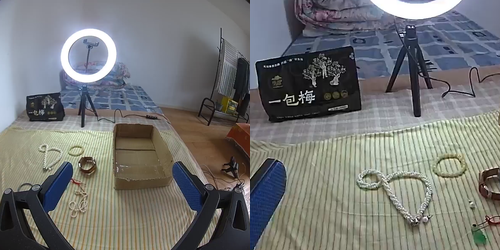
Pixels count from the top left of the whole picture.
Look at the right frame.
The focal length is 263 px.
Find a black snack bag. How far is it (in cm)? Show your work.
Location: (310, 84)
Edge pixels: (304, 54), (313, 116)
Size in pixels = sqrt((313 - 304)^2 + (116 - 54)^2) = 63 px
Real size: about 14.7 cm
Distance from the camera = focal length * real size / size in pixels = 263 * 14.7 / 63 = 61.4 cm
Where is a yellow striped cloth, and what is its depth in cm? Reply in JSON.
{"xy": [314, 246], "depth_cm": 30.4}
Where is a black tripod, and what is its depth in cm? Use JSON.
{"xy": [414, 68], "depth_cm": 60.0}
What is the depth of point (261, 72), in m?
0.550
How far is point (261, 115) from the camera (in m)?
0.606
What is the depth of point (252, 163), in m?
0.444
